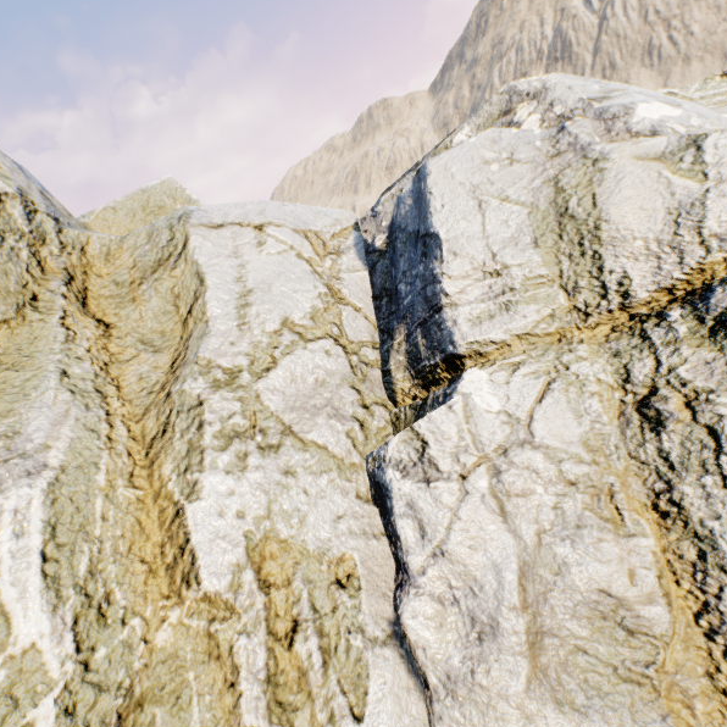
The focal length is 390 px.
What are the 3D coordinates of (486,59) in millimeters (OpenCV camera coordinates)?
(21851, -54500, 70289)

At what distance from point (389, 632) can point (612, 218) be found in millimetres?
4725

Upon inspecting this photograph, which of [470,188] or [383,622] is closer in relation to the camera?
[383,622]

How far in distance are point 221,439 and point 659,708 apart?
4245 mm

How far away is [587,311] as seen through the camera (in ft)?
13.7

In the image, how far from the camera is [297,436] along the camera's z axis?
4.53m

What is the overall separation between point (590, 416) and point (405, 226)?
376 centimetres

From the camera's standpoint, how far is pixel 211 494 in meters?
3.73

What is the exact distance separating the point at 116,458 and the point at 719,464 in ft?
17.4

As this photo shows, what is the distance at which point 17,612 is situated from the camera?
2.58 metres

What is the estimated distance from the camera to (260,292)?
5.61m

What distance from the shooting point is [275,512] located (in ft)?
12.7

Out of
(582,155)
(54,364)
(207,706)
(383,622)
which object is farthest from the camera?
(582,155)

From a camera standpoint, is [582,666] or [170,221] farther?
[170,221]

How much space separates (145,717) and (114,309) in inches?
189

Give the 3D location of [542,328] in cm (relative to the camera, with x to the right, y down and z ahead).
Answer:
(192, -38, 426)

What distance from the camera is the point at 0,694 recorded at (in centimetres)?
237

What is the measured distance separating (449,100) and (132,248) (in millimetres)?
89549

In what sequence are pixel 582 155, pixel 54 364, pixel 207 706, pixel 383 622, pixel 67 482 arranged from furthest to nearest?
1. pixel 582 155
2. pixel 54 364
3. pixel 383 622
4. pixel 67 482
5. pixel 207 706

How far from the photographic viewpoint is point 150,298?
5647 millimetres

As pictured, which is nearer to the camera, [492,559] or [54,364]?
[492,559]

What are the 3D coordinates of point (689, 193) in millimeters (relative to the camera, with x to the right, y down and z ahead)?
(3163, -1654, 3870)

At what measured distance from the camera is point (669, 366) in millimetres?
3559
